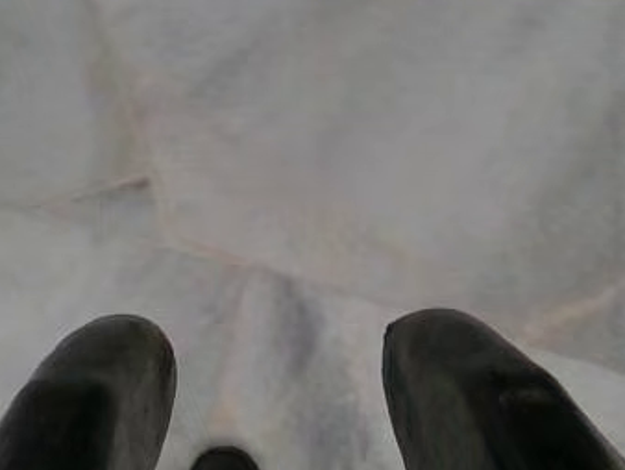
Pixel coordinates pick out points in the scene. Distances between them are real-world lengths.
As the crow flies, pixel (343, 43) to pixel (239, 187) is 16.2 centimeters.
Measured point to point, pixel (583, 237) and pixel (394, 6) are 26.8 centimeters apart.
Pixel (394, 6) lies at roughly 70.0 centimeters from the camera.
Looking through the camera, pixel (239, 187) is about 67.4 centimeters away.
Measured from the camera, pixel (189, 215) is 66.9 centimeters away.
